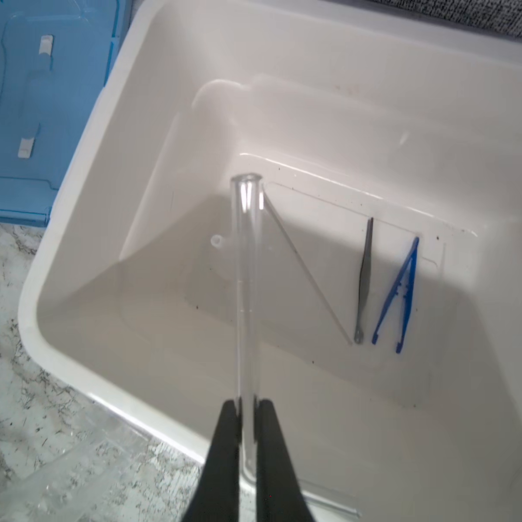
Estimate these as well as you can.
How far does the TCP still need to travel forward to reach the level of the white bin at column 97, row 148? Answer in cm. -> 12.2 cm.
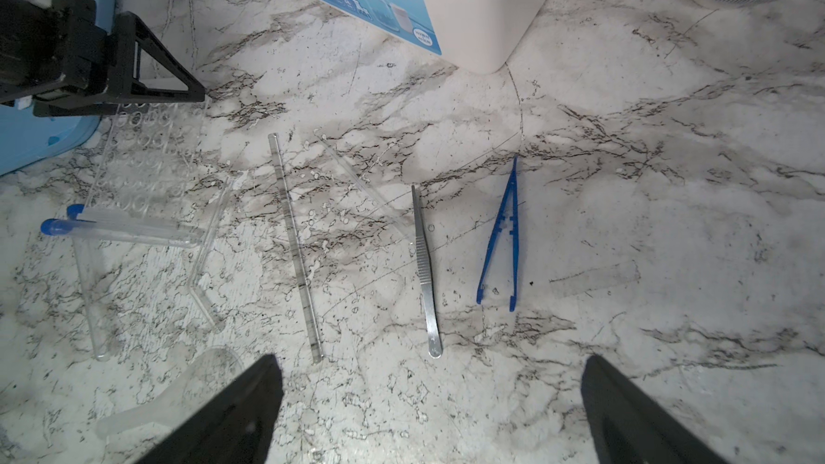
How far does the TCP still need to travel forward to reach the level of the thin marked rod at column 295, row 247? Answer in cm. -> 15.9 cm.
